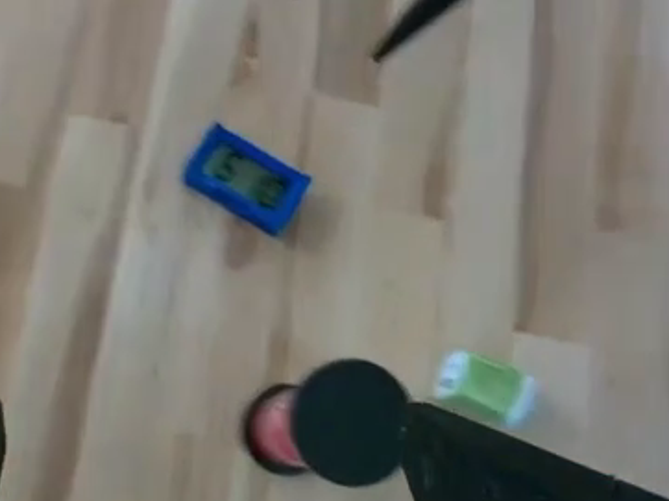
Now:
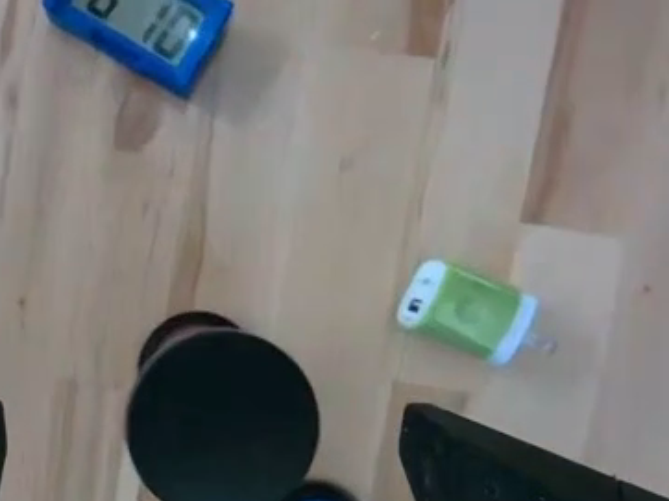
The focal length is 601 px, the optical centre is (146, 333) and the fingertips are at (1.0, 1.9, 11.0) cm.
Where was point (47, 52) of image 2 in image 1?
[179, 203]
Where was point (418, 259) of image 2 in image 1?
[444, 354]
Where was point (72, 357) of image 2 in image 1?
[191, 416]
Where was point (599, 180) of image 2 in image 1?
[564, 305]
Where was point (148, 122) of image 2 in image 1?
[248, 251]
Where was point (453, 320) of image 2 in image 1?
[476, 392]
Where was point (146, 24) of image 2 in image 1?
[251, 187]
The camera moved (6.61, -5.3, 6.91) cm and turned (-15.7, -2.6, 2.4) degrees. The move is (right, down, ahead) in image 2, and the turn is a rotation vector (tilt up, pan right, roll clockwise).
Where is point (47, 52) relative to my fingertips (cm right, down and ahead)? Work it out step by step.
Same point in image 1: (179, 203)
Lens distortion: small
Corrected for the turn = (179, 203) rotated by (15.7, 2.6, -2.4) degrees = (202, 12)
Parallax in x = 202 - 47 = 155 px
Pixels from centre = 202 - 146 = 56 px
Depth = (focal length * move right - pixels from centre * move ahead) / parallax = (601 * 6.61 - 56 * 6.91) / 155 = (3972.61 - 386.96) / 155 = 3585.65 / 155 = 23.1 cm
Right of the camera = (x - centre x) * depth / focal length = (47 - 146) * 23.1 / 601 = -3.8 cm
Down from the camera = (y - centre y) * depth / focal length = (52 - 333) * 23.1 / 601 = -10.8 cm
Offset = (right, down, depth) - fingertips = (-3.8, -10.8, 23.1) - (1.0, 1.9, 11.0) = (-4.8, -12.7, 12.1) cm
Between the fingers? no
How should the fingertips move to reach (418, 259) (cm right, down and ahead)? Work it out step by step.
Same point in image 1: (444, 354)
Lens distortion: small
Corrected for the turn = (444, 354) rotated by (15.7, 2.6, -2.4) degrees = (486, 171)
Parallax in y = 171 - 259 = -88 px
Pixels from centre = 171 - 333 = -162 px
Depth = (focal length * move down - pixels from centre * move ahead) / parallax = (601 * (-5.3) - (-162) * 6.91) / (-88) = (-3185.3 - (-1119.42)) / (-88) = -2065.88 / (-88) = 23.5 cm
Right of the camera = (x - centre x) * depth / focal length = (418 - 146) * 23.5 / 601 = 10.6 cm
Down from the camera = (y - centre y) * depth / focal length = (259 - 333) * 23.5 / 601 = -2.9 cm
Offset = (right, down, depth) - fingertips = (10.6, -2.9, 23.5) - (1.0, 1.9, 11.0) = (9.6, -4.8, 12.5) cm
Between the fingers? no
